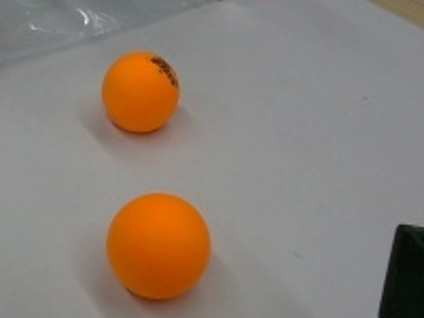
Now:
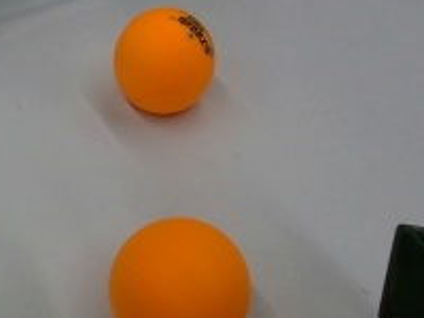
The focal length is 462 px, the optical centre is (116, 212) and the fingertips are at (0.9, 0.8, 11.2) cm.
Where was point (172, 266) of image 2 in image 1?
[154, 222]
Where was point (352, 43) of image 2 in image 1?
[284, 81]
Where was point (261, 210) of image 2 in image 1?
[220, 201]
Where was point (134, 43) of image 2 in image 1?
[117, 77]
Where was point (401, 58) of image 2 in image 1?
[322, 92]
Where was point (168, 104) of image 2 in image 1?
[144, 124]
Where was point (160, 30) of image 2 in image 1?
[136, 67]
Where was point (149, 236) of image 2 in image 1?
[135, 205]
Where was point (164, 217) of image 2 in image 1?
[146, 193]
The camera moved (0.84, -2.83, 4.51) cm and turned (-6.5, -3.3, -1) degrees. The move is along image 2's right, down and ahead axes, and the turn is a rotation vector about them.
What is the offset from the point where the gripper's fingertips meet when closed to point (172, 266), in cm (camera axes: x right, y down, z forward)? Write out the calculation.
Same point in image 1: (154, 222)
Lens distortion: small
With the camera's turn undone = (154, 222) rotated by (6.5, 3.3, 1) degrees = (181, 170)
Shift in y = 170 − 266 = -96 px
Pixels from centre = 170 − 212 = -42 px
Depth = (focal length × move down − pixels from centre × move ahead) / shift = (462 × (-2.83) − (-42) × 4.51) / (-96) = (-1307.46 − (-189.42)) / (-96) = -1118.04 / (-96) = 11.6 cm
Right of the camera = (x − centre x) × depth / focal length = (172 − 116) × 11.6 / 462 = 1.4 cm
Down from the camera = (y − centre y) × depth / focal length = (266 − 212) × 11.6 / 462 = 1.4 cm
Offset = (right, down, depth) − fingertips = (1.4, 1.4, 11.6) − (0.9, 0.8, 11.2) = (0.5, 0.6, 0.4) cm
Between the fingers? yes
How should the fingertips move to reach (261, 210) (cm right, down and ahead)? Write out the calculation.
Same point in image 1: (220, 201)
Lens distortion: small
With the camera's turn undone = (220, 201) rotated by (6.5, 3.3, 1) degrees = (250, 150)
Shift in y = 150 − 210 = -60 px
Pixels from centre = 150 − 212 = -62 px
Depth = (focal length × move down − pixels from centre × move ahead) / shift = (462 × (-2.83) − (-62) × 4.51) / (-60) = (-1307.46 − (-279.62)) / (-60) = -1027.84 / (-60) = 17.1 cm
Right of the camera = (x − centre x) × depth / focal length = (261 − 116) × 17.1 / 462 = 5.4 cm
Down from the camera = (y − centre y) × depth / focal length = (210 − 212) × 17.1 / 462 = -0.1 cm
Offset = (right, down, depth) − fingertips = (5.4, -0.1, 17.1) − (0.9, 0.8, 11.2) = (4.5, -0.9, 5.9) cm
Between the fingers? no
